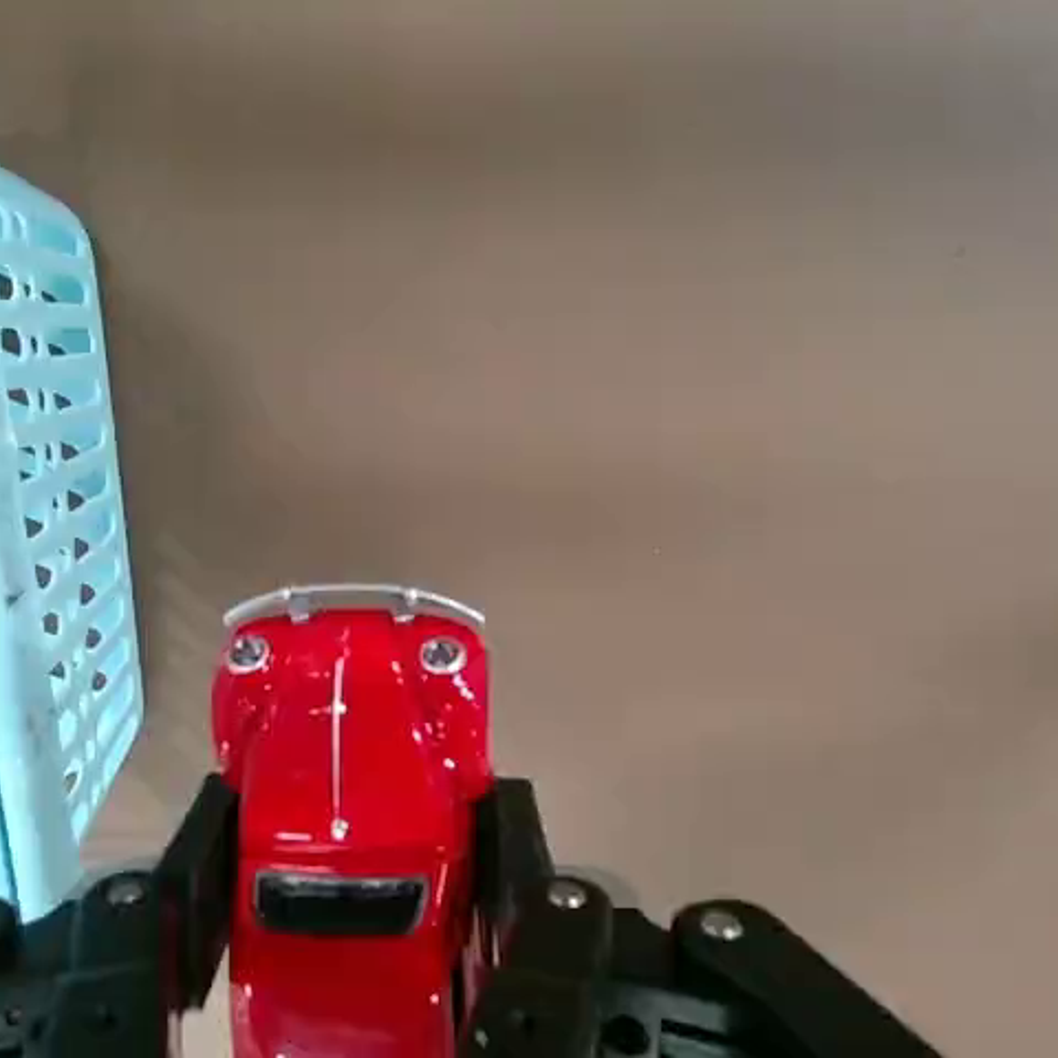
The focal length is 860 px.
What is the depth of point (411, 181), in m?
0.357
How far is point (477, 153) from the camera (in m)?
0.354
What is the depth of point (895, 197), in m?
0.355
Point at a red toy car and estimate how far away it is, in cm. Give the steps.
Location: (353, 684)
Opposite edges: (239, 822), (472, 822)
Size in the image = 472 - 239 = 233 px
Real size ~ 3.5 cm
Depth = focal length * real size / size in the image = 860 * 3.5 / 233 = 12.9 cm
